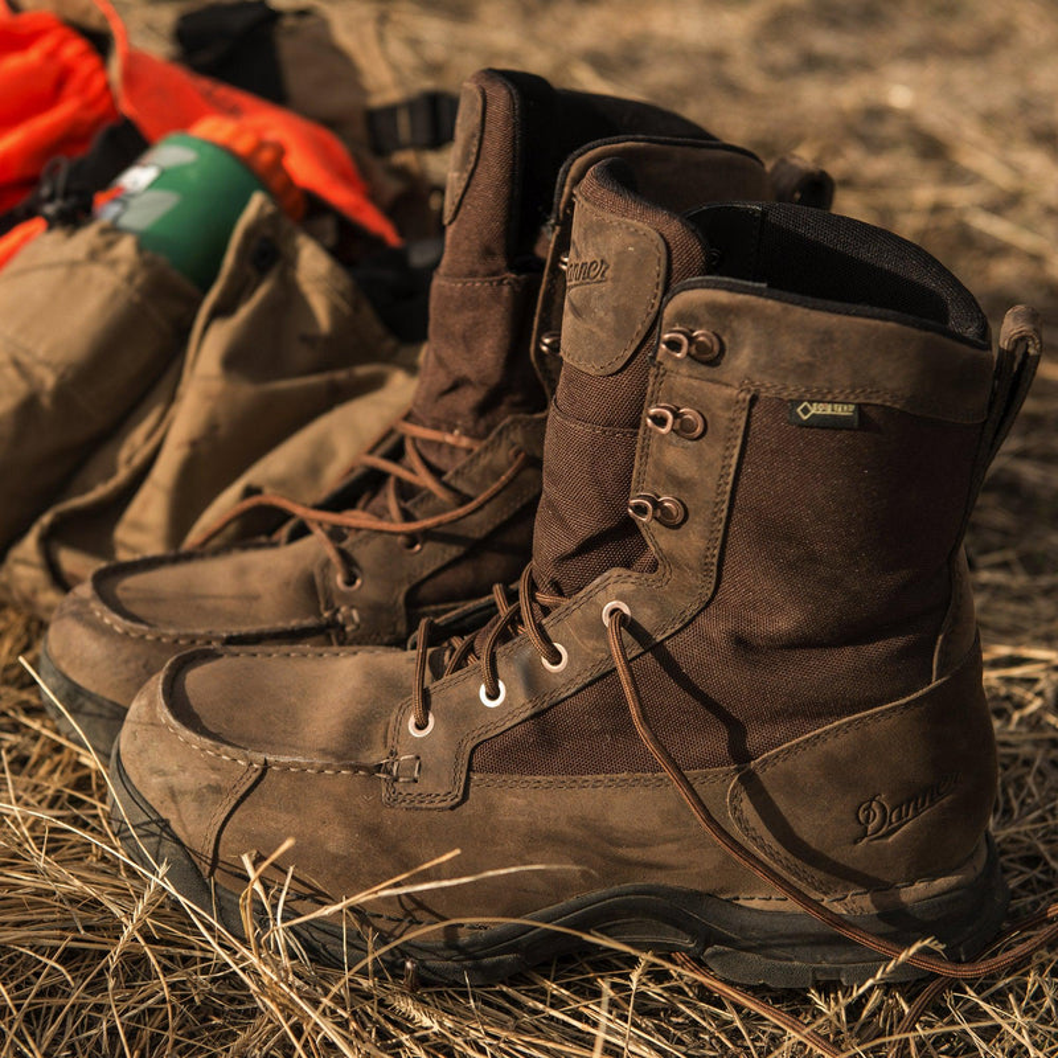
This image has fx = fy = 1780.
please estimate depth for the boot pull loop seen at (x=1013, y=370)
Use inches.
~22.4 in
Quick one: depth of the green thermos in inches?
~33.8 in
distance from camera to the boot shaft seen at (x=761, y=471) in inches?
~22.3 in
